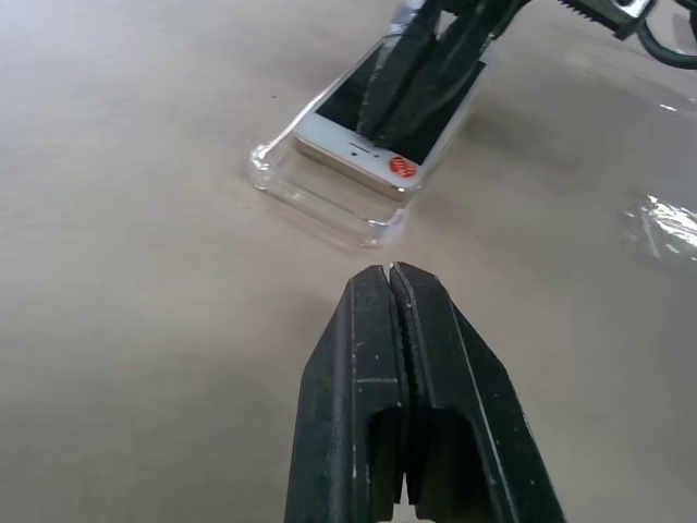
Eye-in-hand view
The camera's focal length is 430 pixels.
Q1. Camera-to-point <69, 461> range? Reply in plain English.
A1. Point <69, 461> lies at roughly 93 millimeters from the camera.

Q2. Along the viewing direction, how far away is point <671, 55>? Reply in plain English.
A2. The range from the camera to point <671, 55> is 195 millimeters.

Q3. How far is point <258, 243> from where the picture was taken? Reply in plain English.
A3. The camera's distance to point <258, 243> comes out to 142 millimeters.

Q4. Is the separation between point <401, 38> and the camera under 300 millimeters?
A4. yes

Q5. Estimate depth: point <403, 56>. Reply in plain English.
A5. Seen from the camera, point <403, 56> lies at a depth of 157 millimeters.

